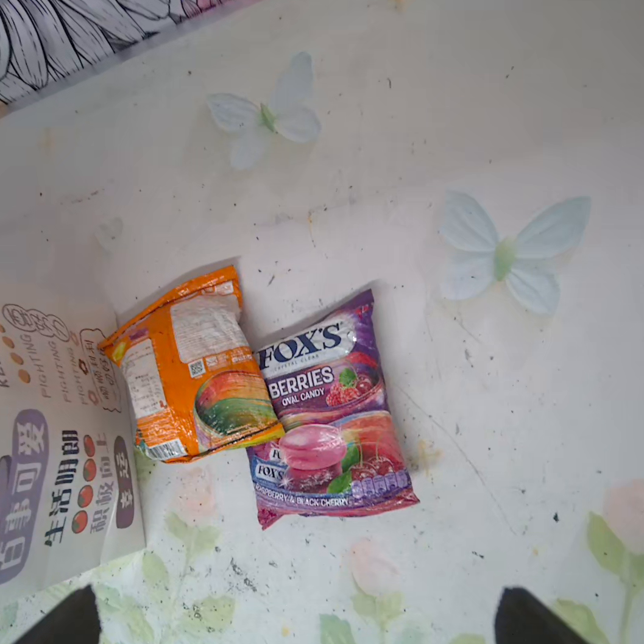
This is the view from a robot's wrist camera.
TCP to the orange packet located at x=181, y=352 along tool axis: 23.5 centimeters
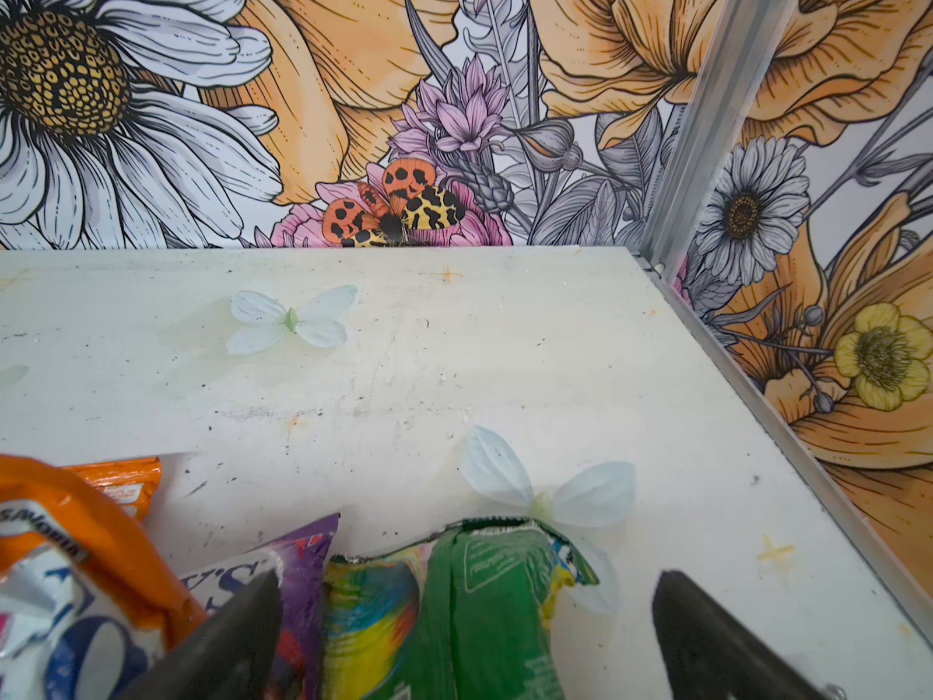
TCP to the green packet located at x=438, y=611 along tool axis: 2.0 centimeters
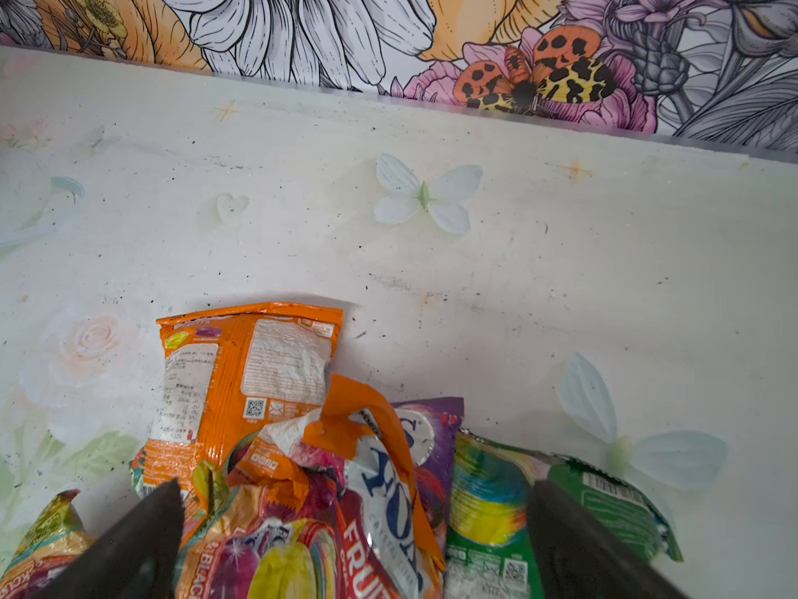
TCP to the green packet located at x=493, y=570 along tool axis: 4.4 centimeters
